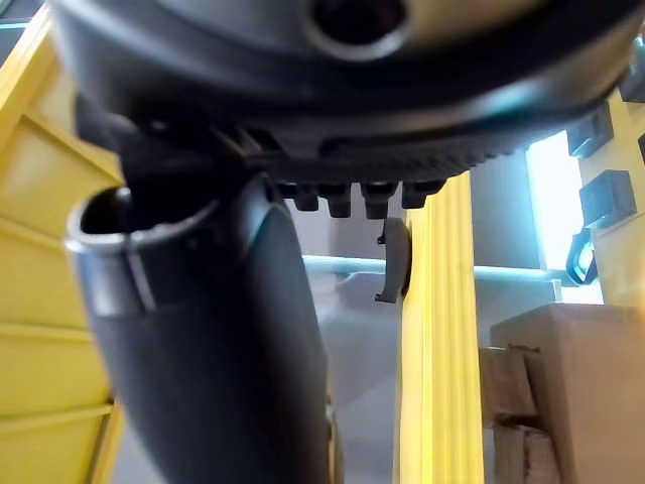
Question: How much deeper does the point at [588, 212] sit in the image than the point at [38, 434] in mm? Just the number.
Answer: 293

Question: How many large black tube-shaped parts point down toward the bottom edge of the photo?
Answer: There is one large black tube-shaped part.

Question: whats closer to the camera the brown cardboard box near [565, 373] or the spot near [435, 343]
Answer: spot near [435, 343]

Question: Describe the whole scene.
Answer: Black machine-like parts fill the top and left of the view, close to the camera and slightly blurred. Behind them are a ribbed yellow panel on the left, an upright yellow beam right of centre and a grey surface between them. Brown cardboard is at the lower right, with a bright white patch and dark blocks above it.

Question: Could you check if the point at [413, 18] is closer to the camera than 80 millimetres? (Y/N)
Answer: Y

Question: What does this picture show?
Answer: It shows a close-up of black mechanical parts in front of yellow structures, a grey surface and some brown cardboard boxes.

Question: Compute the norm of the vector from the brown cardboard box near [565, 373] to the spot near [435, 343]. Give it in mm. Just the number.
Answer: 324

